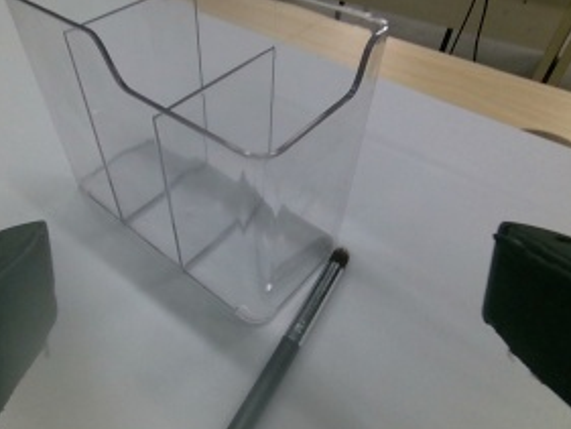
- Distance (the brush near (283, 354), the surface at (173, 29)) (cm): 13.3
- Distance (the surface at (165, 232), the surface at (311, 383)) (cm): 8.0
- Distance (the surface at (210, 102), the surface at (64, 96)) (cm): 5.9
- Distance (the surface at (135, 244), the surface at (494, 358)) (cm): 15.1
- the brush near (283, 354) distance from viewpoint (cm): 16.4
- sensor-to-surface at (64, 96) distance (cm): 16.1
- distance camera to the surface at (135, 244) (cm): 19.6
